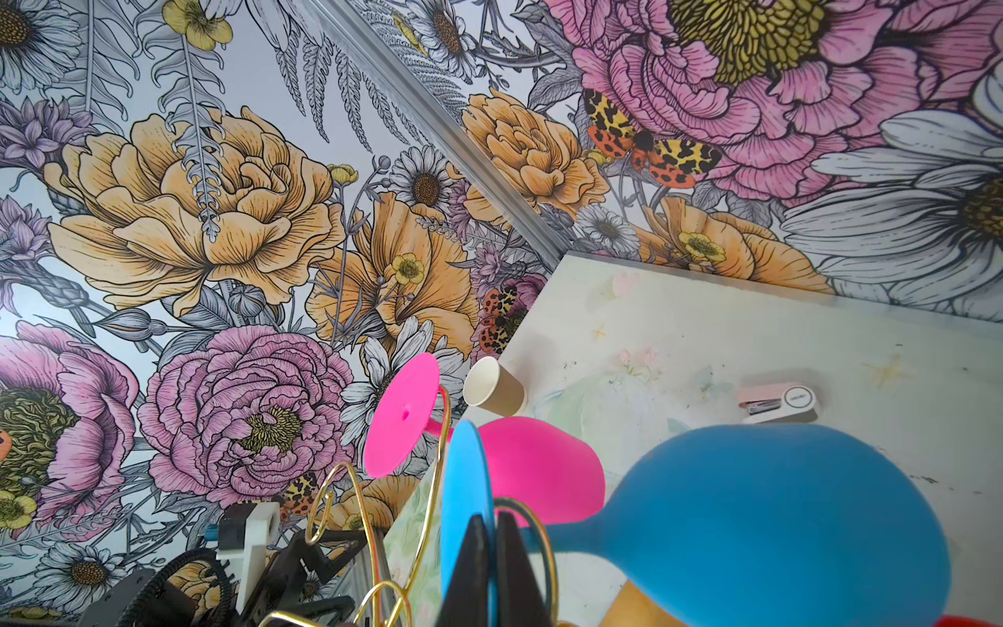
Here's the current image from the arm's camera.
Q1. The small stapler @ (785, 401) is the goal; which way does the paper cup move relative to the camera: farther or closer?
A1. closer

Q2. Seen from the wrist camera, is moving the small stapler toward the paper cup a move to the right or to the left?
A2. left

